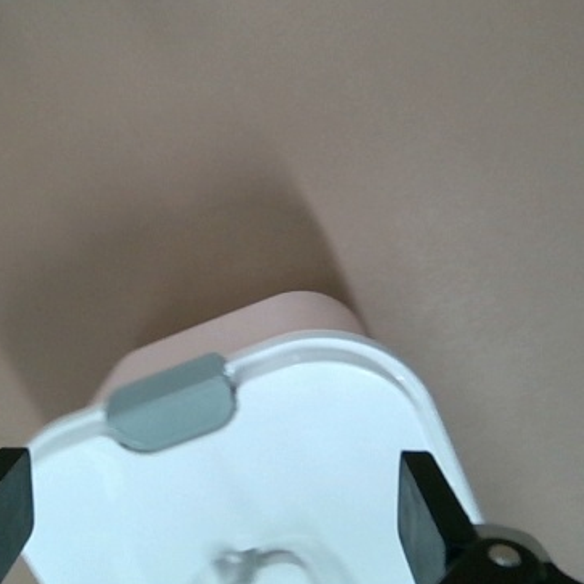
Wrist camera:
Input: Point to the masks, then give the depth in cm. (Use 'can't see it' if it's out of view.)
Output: can't see it
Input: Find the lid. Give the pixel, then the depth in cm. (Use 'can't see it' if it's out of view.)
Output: x=282, y=452, 31 centimeters
